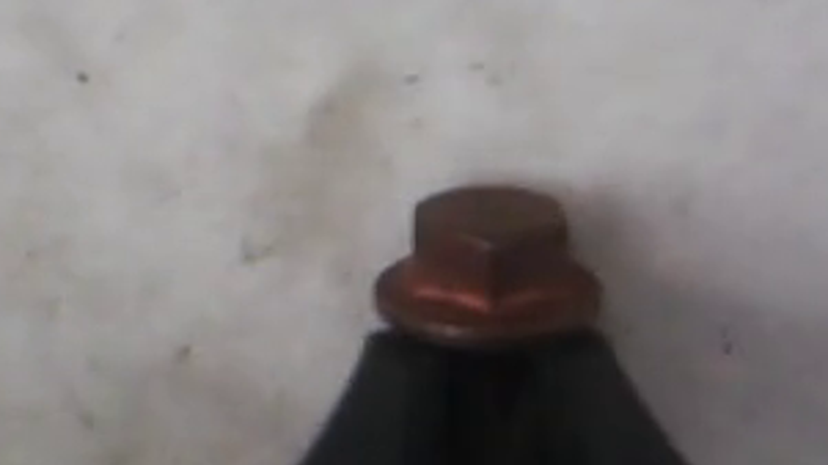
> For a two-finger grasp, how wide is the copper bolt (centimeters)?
About 1.6cm.
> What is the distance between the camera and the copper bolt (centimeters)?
Depth: 11.1cm.
